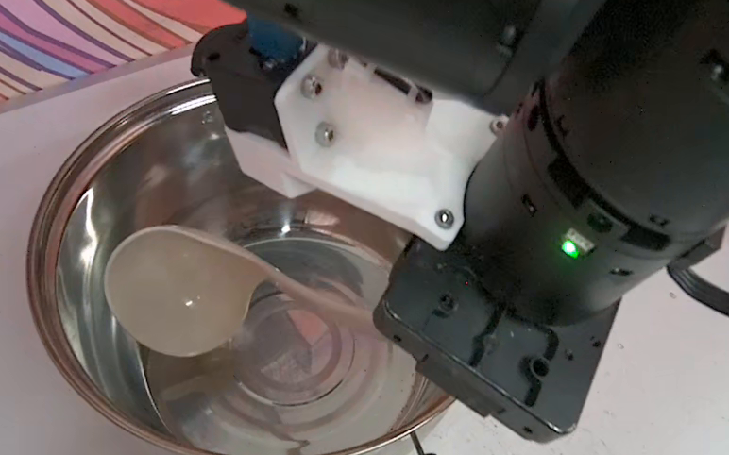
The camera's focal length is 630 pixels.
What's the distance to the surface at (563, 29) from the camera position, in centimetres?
around 10.4 cm
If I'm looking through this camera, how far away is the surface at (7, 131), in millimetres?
around 558 mm
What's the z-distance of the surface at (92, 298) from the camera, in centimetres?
around 36.5 cm
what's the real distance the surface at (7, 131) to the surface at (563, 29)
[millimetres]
around 556 mm
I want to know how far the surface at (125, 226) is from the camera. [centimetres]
around 39.9 cm
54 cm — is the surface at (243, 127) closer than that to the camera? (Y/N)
Y
